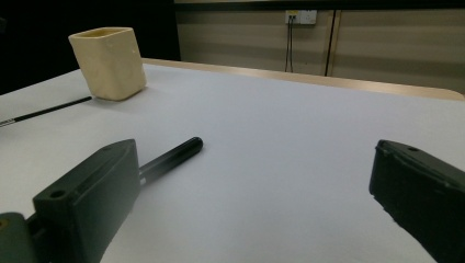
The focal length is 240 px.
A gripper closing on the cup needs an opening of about 94 mm.
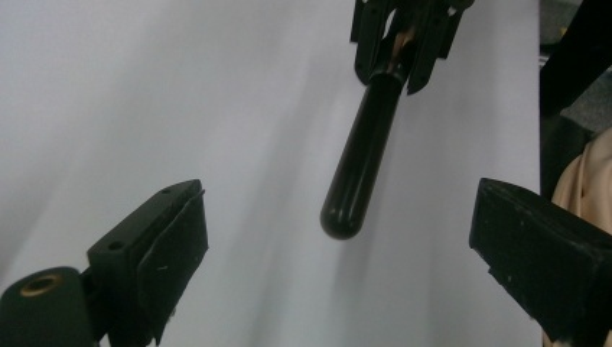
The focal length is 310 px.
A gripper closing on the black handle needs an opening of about 16 mm.
